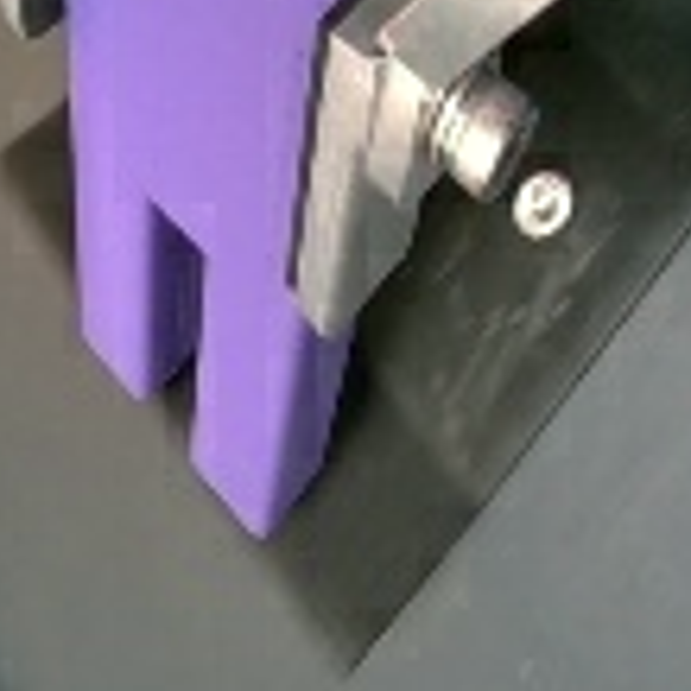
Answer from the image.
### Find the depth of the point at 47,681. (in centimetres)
28.2 centimetres.

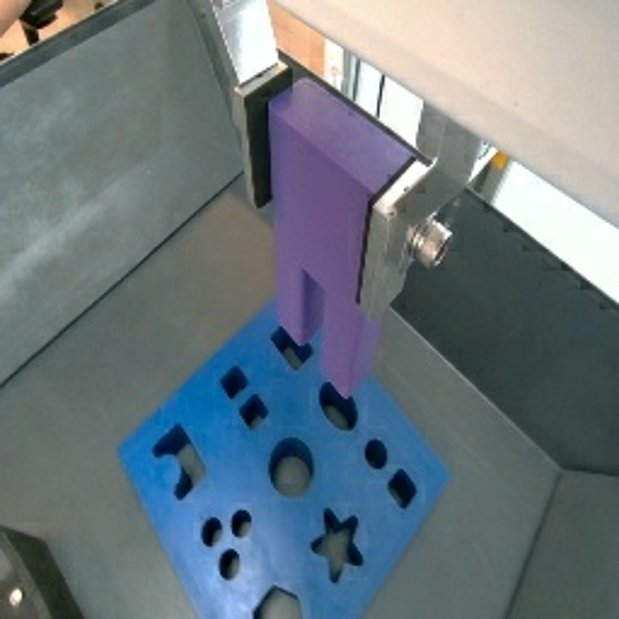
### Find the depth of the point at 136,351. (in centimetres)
45.8 centimetres.

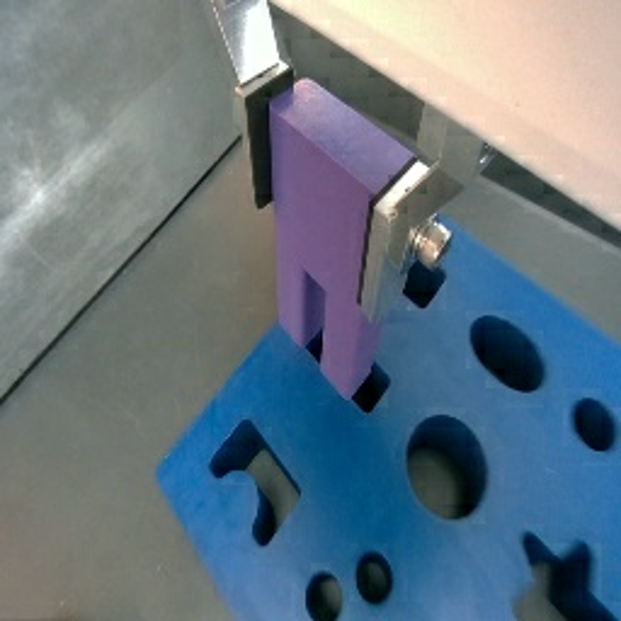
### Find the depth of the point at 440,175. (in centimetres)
9.9 centimetres.

